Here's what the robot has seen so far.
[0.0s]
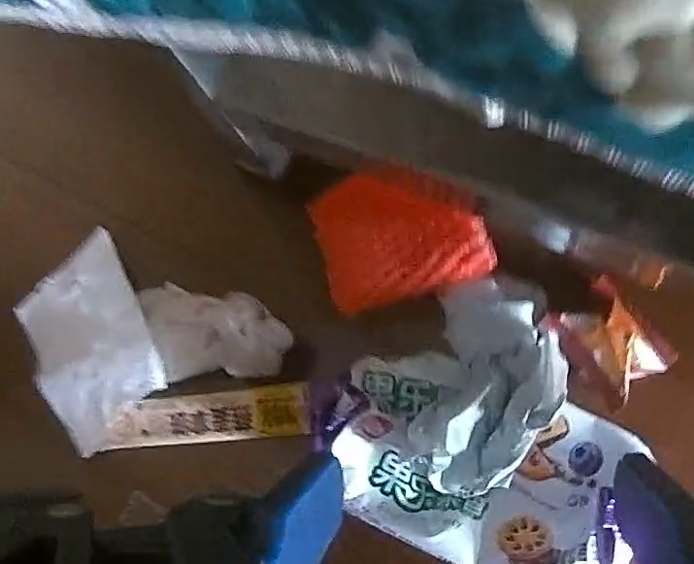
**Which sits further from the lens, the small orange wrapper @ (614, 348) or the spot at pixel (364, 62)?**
the small orange wrapper @ (614, 348)

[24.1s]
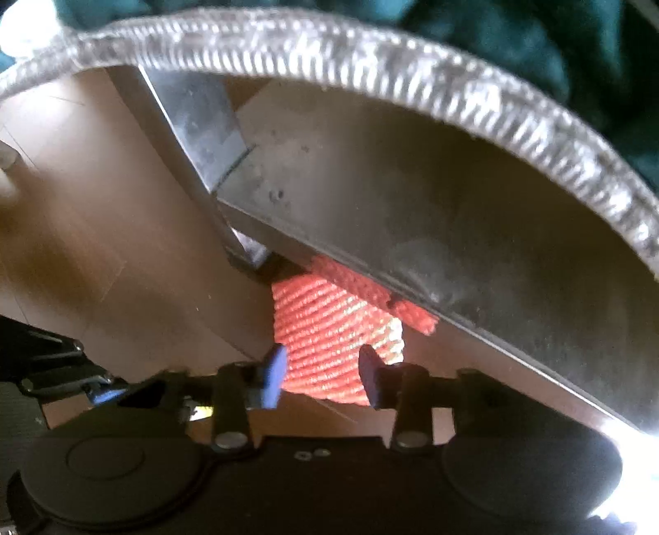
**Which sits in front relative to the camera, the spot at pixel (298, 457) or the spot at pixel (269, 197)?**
the spot at pixel (298, 457)

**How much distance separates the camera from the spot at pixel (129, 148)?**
28.9 cm

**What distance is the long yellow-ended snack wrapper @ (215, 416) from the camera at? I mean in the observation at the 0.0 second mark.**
38.6 cm

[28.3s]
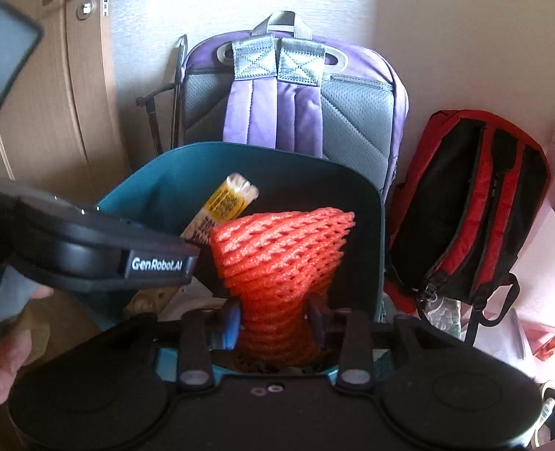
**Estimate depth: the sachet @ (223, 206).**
19.6 cm

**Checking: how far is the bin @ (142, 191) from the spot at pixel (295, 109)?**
18.1 cm

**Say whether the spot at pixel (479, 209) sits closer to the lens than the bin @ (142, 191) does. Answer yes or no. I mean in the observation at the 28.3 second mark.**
no

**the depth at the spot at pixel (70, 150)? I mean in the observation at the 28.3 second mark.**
58.5 cm

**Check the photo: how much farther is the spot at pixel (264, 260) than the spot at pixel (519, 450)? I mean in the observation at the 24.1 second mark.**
17.8 cm

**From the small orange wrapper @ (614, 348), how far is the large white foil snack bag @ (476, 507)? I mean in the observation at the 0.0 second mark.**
9.8 cm

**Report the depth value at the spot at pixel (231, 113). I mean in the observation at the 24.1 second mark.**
11.7 cm

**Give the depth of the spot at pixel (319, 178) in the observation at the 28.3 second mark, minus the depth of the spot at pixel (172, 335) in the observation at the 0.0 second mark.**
-12.6 cm

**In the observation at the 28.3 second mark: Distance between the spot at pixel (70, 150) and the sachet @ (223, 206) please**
69.8 cm

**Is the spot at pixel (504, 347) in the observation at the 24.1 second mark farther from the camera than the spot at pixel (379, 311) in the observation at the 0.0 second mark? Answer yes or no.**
no

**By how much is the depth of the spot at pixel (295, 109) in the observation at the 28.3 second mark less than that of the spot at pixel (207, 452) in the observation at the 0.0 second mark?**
10.6 cm

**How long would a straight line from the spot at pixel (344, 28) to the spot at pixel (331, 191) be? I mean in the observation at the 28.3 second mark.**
31.6 cm

